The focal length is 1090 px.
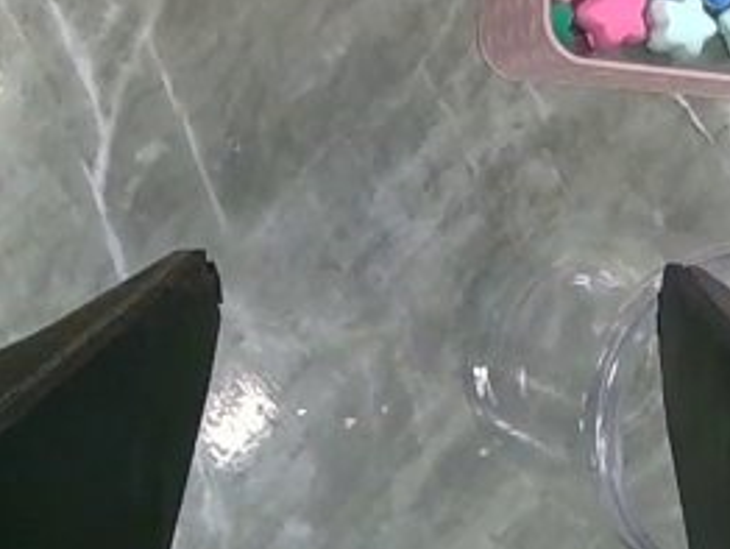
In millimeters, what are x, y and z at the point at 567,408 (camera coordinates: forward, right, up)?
(354, 66, -43)

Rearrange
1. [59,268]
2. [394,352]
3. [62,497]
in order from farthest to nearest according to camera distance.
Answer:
[394,352]
[59,268]
[62,497]

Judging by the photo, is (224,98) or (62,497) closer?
(62,497)

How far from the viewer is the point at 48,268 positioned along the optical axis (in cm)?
30.9

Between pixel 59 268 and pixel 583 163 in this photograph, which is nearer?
pixel 59 268

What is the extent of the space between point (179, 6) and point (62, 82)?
0.125 feet

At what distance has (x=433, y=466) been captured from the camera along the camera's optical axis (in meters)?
0.344

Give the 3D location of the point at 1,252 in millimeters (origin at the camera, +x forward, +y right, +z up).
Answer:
(306, -97, 7)

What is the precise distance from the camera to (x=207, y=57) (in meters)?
0.313

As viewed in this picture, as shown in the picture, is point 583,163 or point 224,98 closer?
point 224,98

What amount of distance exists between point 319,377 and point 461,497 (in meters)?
0.060

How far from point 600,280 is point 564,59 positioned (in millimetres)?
88

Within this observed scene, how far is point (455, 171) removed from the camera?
0.335 m

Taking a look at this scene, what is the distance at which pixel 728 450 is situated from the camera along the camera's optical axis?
0.366ft

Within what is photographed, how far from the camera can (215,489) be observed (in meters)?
0.328

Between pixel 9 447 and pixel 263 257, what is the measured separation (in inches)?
9.15

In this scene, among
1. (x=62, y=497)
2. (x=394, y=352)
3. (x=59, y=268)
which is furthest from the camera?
(x=394, y=352)

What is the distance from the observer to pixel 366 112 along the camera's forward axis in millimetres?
326

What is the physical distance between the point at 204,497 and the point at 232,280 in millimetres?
63

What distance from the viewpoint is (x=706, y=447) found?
0.122 m

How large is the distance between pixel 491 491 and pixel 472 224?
0.084m

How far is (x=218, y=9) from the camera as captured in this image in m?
0.312

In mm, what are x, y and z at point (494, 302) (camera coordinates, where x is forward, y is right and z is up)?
(343, 41, -8)
